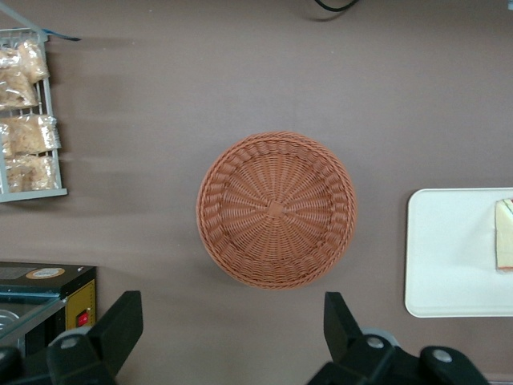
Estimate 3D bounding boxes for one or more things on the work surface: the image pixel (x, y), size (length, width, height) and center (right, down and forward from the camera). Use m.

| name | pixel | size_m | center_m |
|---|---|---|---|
| round wicker basket | [276, 210] | [0.283, 0.283, 0.058] | [0.038, 0.035, 0.596] |

